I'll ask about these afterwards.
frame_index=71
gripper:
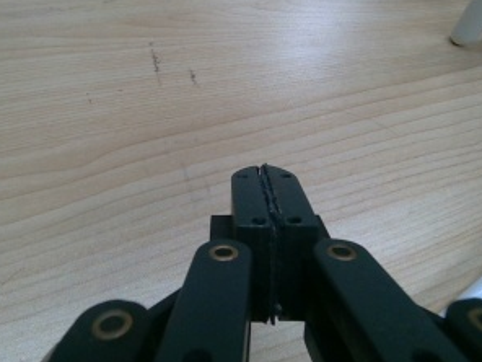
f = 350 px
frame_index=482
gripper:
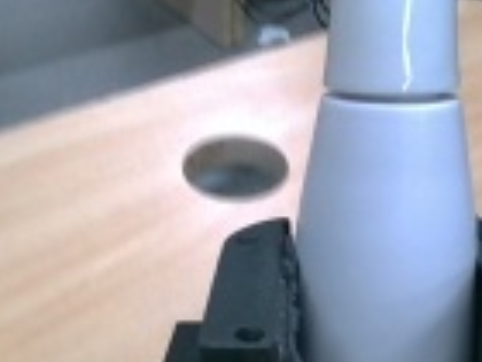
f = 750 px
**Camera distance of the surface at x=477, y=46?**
~450 mm.

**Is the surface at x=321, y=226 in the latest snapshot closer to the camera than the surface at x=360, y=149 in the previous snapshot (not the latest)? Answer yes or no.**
Yes.

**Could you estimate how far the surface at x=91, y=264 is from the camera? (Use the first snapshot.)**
~153 mm.

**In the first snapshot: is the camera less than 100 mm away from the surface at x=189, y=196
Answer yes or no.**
No.

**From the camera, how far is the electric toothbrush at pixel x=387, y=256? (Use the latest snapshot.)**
~87 mm.

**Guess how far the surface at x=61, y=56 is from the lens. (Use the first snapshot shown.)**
~220 mm.

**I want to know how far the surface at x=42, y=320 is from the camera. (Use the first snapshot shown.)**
~140 mm.

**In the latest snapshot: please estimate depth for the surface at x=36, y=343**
~271 mm.

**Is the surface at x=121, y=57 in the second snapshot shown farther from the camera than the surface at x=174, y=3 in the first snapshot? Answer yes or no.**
Yes.

